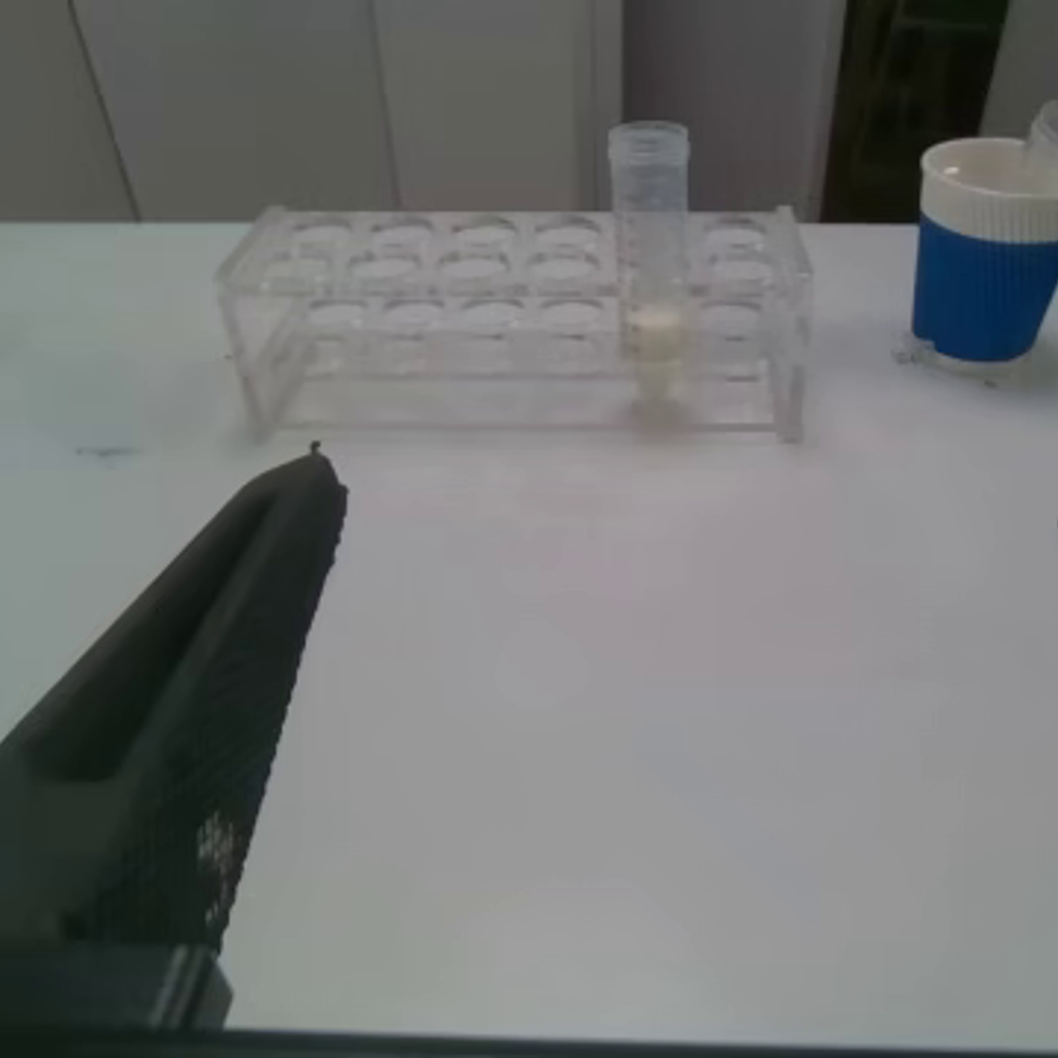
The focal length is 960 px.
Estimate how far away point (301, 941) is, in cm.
24.2
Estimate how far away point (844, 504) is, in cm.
38.0
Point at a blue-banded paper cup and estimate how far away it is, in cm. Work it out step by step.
Position in the image: (1000, 230)
Endpoints: (1001, 364), (1014, 138)
Size in pixels = sqrt((1014 - 1001)^2 + (364 - 138)^2) = 226 px
True size: about 10.5 cm
Depth = focal length * true size / size in pixels = 960 * 10.5 / 226 = 44.6 cm
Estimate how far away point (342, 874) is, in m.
0.256
